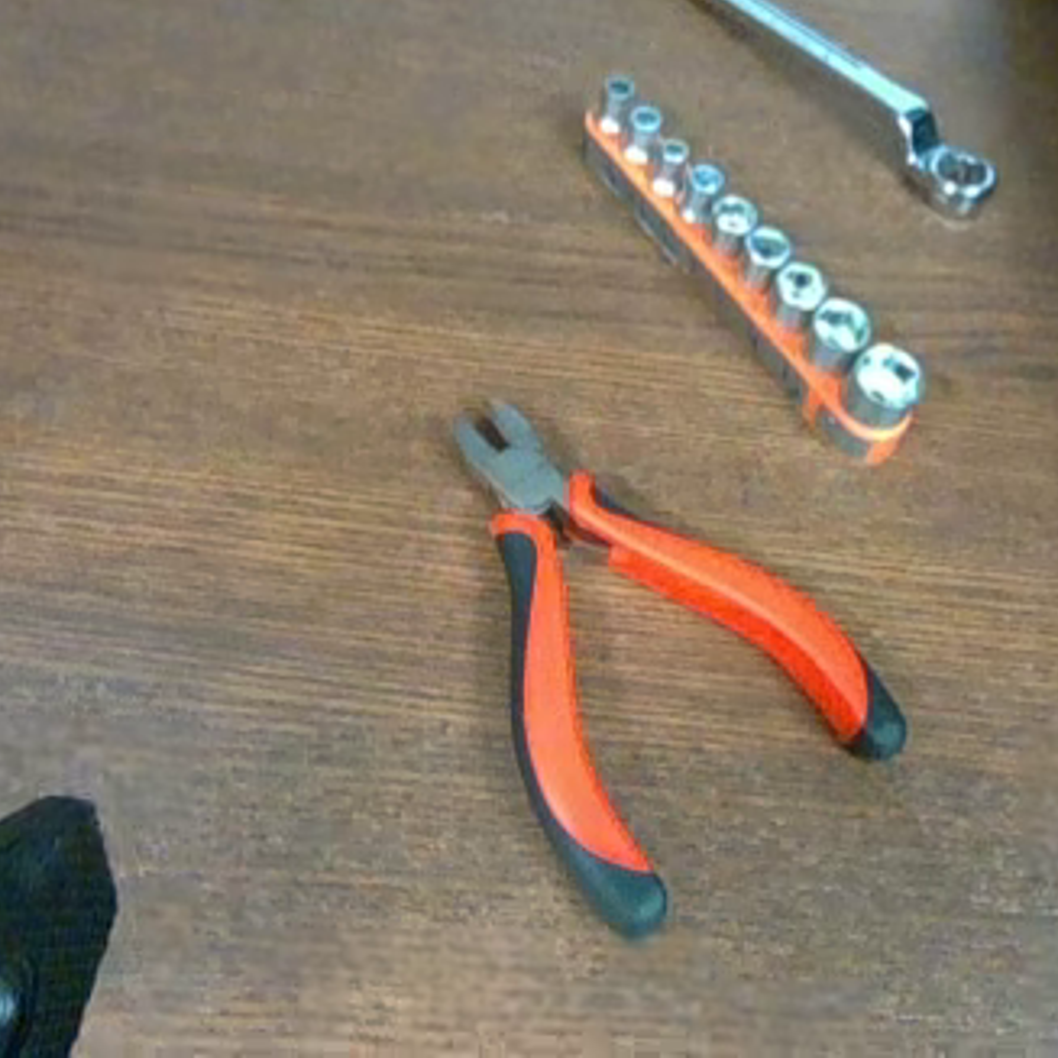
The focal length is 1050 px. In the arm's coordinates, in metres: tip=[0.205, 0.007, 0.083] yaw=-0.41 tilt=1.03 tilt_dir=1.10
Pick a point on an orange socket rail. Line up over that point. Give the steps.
Orange socket rail: at (752, 263)
Going straight down, the gripper lands at: (541, 985)
Offset right in the image ≈ 0.042 m
Offset up in the image ≈ 0.152 m
Image right, in the arm's axes = (cos(yaw), sin(yaw)) = (cos(-0.41), sin(-0.41)) = (0.917, -0.399)
Image up, in the arm's axes = (-sin(yaw), cos(yaw)) = (0.399, 0.917)
Move = offset right * image right + offset up * image up = 0.042 * (0.917, -0.399) + 0.152 * (0.399, 0.917) = (0.099, 0.123) m
Target = tip + move = (0.205, 0.007) + (0.099, 0.123) = (0.304, 0.130) m
Distance to move = sqrt(0.099^2 + 0.123^2) = 0.158 m
Lined up before moving (within 0.02 m)? 0.158 >= 0.02, so no
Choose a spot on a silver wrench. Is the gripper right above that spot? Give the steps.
Silver wrench: at (807, 46)
Going straight down, the gripper lands at: (541, 985)
Offset right in the image ≈ 0.065 m
Offset up in the image ≈ 0.246 m
Image right, in the arm's axes = (cos(yaw), sin(yaw)) = (cos(-0.41), sin(-0.41)) = (0.917, -0.399)
Image up, in the arm's axes = (-sin(yaw), cos(yaw)) = (0.399, 0.917)
Move = offset right * image right + offset up * image up = 0.065 * (0.917, -0.399) + 0.246 * (0.399, 0.917) = (0.158, 0.200) m
Target = tip + move = (0.205, 0.007) + (0.158, 0.200) = (0.363, 0.207) m
Distance to move = sqrt(0.158^2 + 0.200^2) = 0.255 m
Lined up (within 0.02 m)? 0.255 >= 0.02, so no
